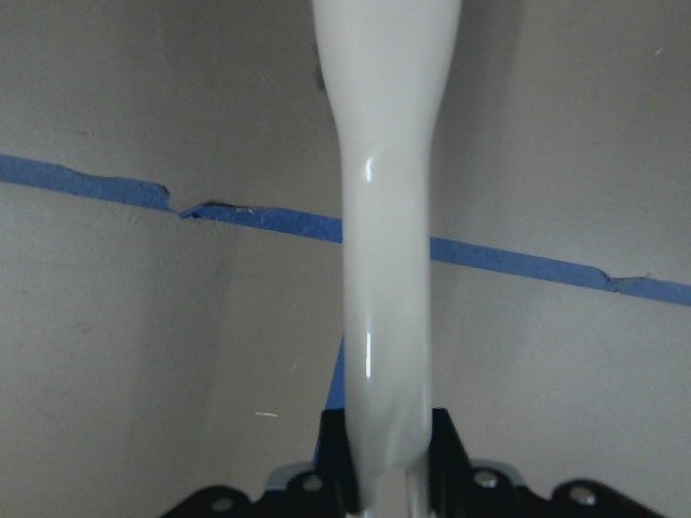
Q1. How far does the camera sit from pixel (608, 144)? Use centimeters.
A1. 20.6

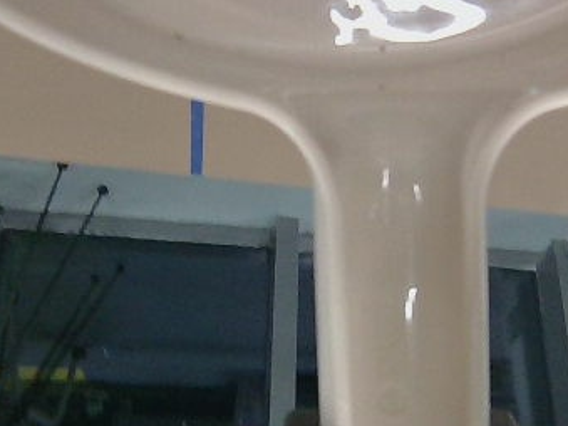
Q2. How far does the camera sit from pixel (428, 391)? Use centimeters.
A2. 13.2

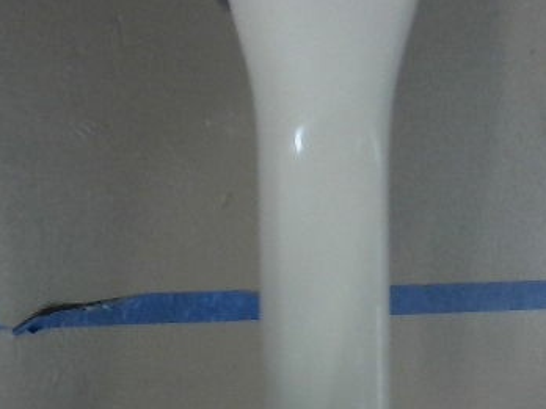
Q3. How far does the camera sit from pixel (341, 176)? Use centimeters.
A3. 13.2

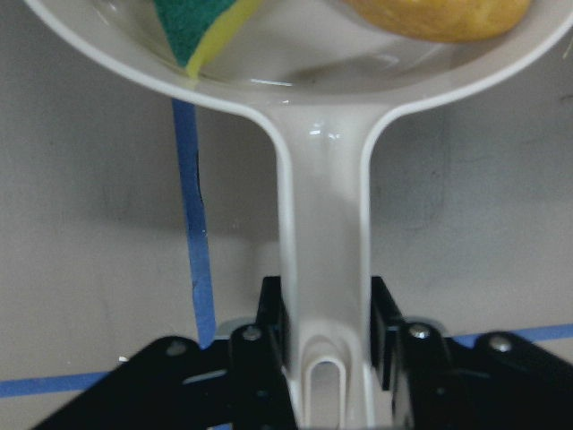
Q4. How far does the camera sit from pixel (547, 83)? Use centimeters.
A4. 21.9

